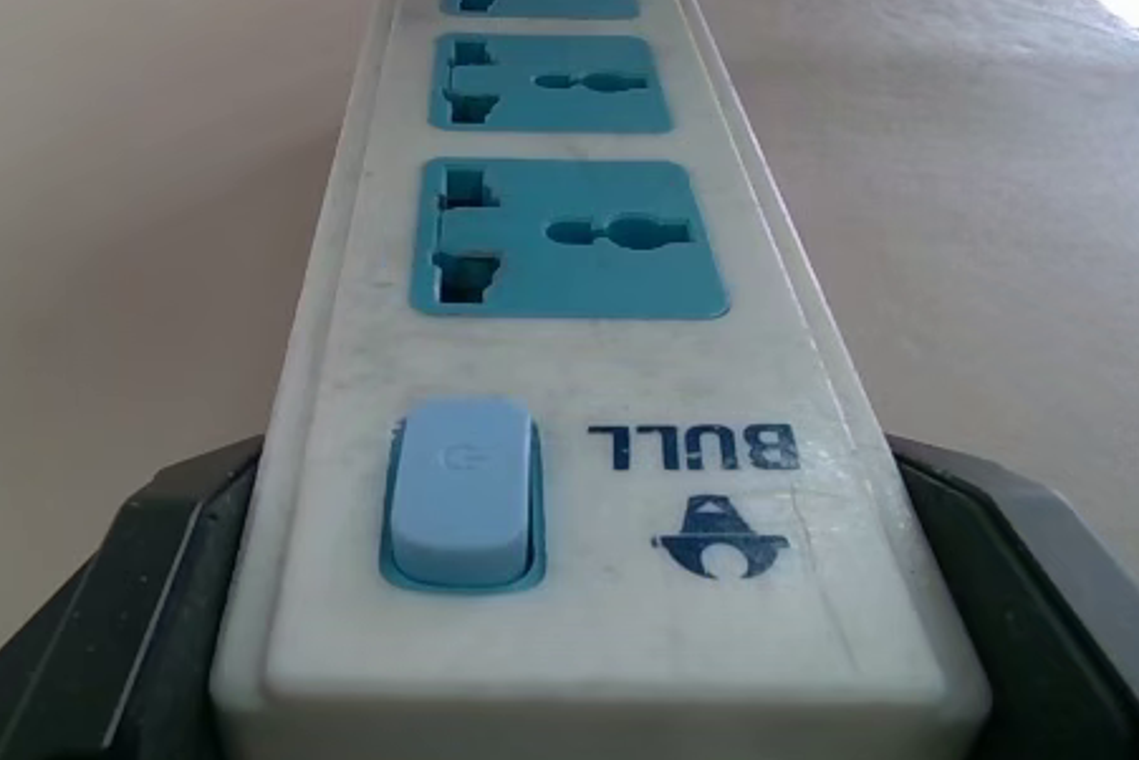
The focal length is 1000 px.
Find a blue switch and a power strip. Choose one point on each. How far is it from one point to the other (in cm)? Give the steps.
Blue switch: at (463, 488), depth ≈ 7.7 cm
Power strip: at (587, 609), depth ≈ 7.2 cm
Difference in the image plane ≈ 1.2 cm
Depth difference = 7.7 - 7.2 = 0.5 cm
Total distance = √(difference in the image plane² + depth difference²) = √(1.2² + 0.5²) = 1.3 cm
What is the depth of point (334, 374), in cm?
9.3
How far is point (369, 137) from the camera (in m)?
0.129
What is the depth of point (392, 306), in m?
0.101
